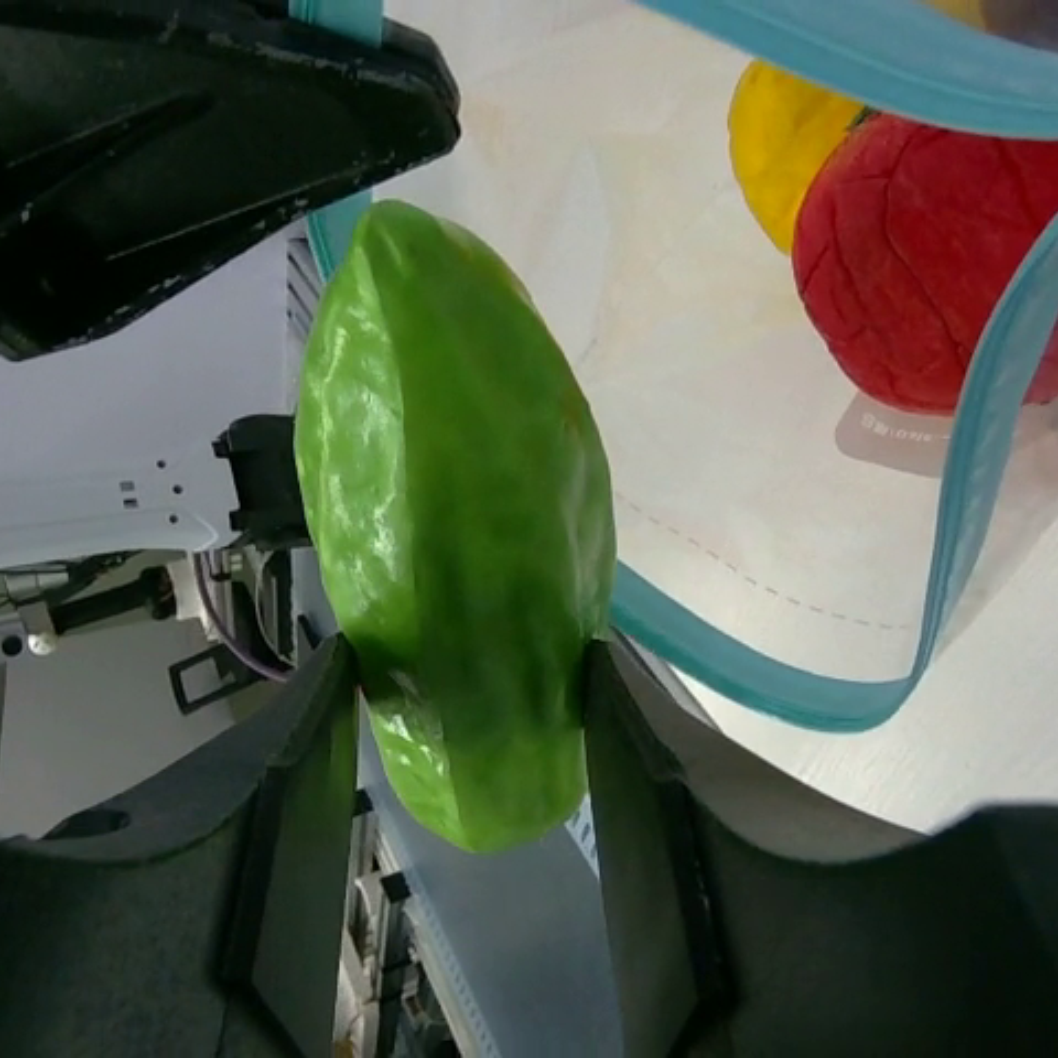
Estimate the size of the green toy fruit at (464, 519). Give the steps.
Real size ≈ 10.4 cm
Opposite edges: (382, 203), (546, 833)
Size in pixels = √((546 − 382)² + (833 − 203)²) = 651 px
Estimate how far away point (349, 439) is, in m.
0.121
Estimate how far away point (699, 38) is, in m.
0.316
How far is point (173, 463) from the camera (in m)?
0.521
